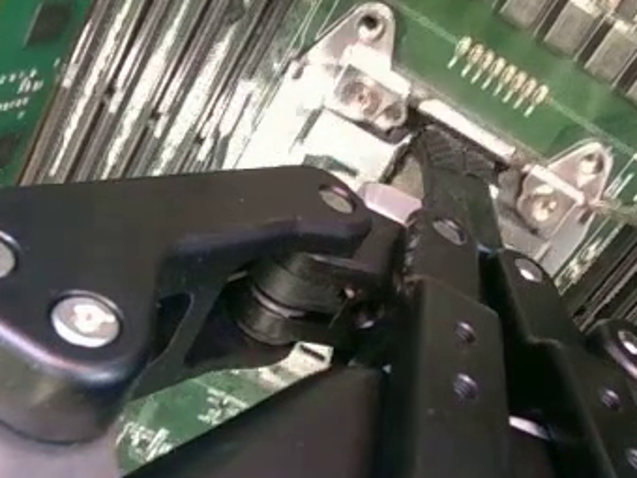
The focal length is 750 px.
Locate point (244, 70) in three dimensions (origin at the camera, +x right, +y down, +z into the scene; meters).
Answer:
(-0.015, -0.035, 0.155)

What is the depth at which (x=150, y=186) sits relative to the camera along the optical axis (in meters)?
0.094

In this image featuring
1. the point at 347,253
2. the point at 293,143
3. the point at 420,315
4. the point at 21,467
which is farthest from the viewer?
the point at 293,143

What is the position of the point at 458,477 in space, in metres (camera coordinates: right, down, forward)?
(0.013, 0.022, 0.068)

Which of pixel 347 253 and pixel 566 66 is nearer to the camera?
pixel 347 253

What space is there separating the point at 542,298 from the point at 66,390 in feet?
0.257

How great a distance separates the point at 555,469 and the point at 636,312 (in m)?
0.100

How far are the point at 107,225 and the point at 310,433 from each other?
3.2 centimetres

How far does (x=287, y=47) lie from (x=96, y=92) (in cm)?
4.1

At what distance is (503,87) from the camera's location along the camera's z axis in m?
0.152

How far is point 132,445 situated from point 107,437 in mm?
143

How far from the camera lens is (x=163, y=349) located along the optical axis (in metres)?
0.096

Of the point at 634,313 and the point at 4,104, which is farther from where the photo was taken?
the point at 634,313

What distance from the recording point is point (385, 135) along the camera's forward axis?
15.6 cm

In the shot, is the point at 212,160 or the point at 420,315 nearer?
the point at 420,315

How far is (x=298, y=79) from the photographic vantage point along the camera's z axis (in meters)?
0.155

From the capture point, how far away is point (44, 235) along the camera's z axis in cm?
7.8

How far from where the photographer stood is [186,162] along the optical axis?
16.6cm

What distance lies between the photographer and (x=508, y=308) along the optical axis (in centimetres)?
11.3

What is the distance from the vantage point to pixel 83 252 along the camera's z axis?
0.078 meters

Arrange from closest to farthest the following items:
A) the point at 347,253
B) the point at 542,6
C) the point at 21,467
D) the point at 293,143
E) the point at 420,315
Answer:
1. the point at 21,467
2. the point at 420,315
3. the point at 347,253
4. the point at 542,6
5. the point at 293,143

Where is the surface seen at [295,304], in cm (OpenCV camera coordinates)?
(-0.3, 0.9, 10.9)

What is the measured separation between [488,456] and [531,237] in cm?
9.7
